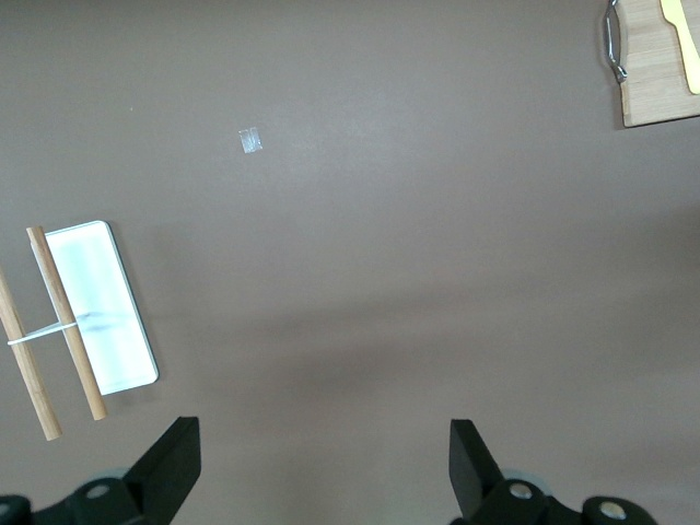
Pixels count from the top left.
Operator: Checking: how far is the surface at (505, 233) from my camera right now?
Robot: 0.599 m.
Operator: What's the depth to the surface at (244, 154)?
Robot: 0.576 m.
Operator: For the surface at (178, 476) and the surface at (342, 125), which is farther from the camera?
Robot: The surface at (342, 125).
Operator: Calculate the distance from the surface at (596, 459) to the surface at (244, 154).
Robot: 0.697 m.
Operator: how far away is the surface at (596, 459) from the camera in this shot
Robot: 0.651 m.
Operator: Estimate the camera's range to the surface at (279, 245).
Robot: 0.594 m.
